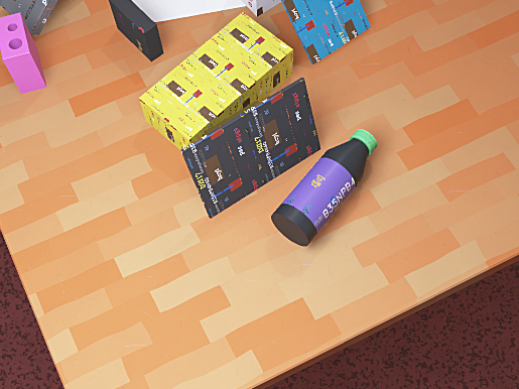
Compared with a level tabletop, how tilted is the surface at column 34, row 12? about 36°
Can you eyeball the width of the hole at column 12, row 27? about 12 millimeters
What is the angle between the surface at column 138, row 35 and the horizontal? about 89°
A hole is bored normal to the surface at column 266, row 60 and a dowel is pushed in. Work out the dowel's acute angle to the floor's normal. about 0°
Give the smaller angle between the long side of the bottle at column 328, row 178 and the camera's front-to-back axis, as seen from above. about 42°
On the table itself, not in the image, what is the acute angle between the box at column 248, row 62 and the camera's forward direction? about 48°
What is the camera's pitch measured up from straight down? about 29°
